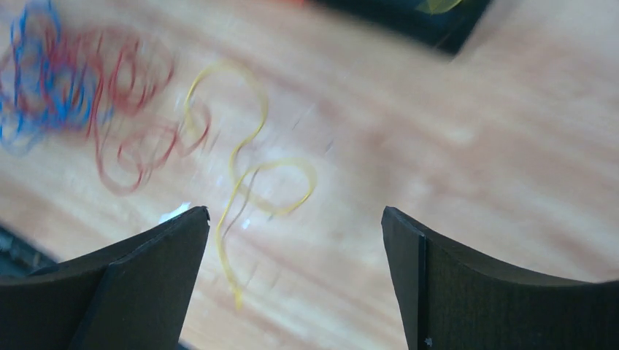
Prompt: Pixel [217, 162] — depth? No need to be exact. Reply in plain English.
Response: It's roughly 289 mm from the lens.

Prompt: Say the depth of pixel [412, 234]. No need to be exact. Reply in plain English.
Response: It's 107 mm away.

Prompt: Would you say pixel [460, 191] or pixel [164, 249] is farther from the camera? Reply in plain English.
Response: That's pixel [460, 191].

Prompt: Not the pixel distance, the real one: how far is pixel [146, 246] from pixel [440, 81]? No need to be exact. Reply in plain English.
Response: Straight line: 244 mm.

